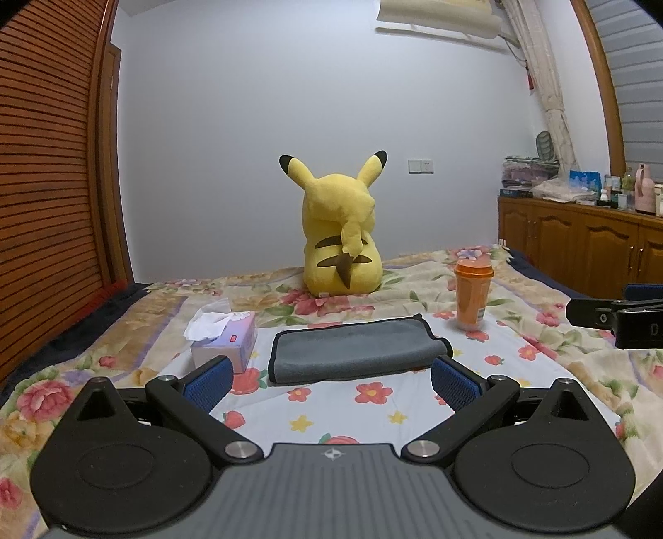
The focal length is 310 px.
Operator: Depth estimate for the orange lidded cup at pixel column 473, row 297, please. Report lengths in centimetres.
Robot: 55.4
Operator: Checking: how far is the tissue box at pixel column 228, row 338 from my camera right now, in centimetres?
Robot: 48.6
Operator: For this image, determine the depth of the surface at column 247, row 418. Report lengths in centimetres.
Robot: 37.2
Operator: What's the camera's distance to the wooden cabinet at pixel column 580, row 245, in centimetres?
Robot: 116.5
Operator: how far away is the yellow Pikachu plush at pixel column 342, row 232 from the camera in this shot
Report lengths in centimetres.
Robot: 81.7
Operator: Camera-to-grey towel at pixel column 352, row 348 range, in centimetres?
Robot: 52.7
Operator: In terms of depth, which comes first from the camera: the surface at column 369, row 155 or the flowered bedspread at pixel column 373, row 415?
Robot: flowered bedspread at pixel column 373, row 415
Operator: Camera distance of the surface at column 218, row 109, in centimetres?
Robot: 153.9
